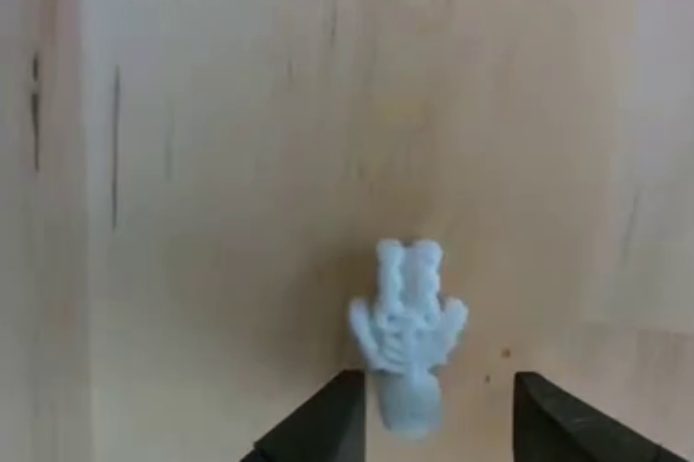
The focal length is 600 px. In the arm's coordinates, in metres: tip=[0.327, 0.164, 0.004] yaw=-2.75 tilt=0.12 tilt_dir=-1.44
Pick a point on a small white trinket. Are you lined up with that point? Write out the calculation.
Small white trinket: pixel (405, 337)
Spot straight below the gripper: (451, 406)
Error right in the picture ≈ -0.008 m
Error up in the picture ≈ 0.014 m
Picture right, in the arm's axes = (cos(yaw), sin(yaw)) = (cos(-2.75), sin(-2.75)) = (-0.924, -0.382)
Picture up, in the arm's axes = (-sin(yaw), cos(yaw)) = (0.382, -0.924)
Move = error right × picture right + error up × picture up = -0.008 × (-0.924, -0.382) + 0.014 × (0.382, -0.924) = (0.013, -0.010) m
New position = tip + move = (0.327, 0.164) + (0.013, -0.010) = (0.340, 0.154) m
Length of the move = √(0.013² + (-0.010)²) = 0.016 m
Lined up (within 0.02 m)? 0.016 < 0.02, so yes
